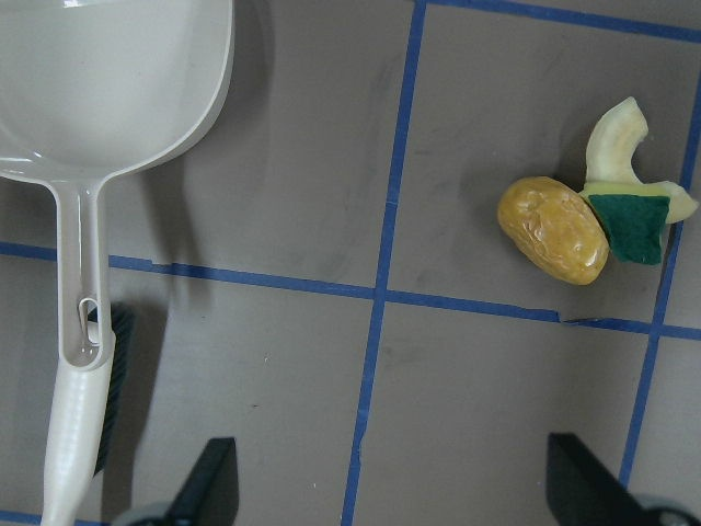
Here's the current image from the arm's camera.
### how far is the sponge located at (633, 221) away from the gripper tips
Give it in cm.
Estimated at 29 centimeters.

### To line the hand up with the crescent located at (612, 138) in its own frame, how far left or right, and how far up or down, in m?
Shift 0.18 meters to the right and 0.13 meters up.

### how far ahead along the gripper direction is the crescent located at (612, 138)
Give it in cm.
Approx. 24 centimeters.

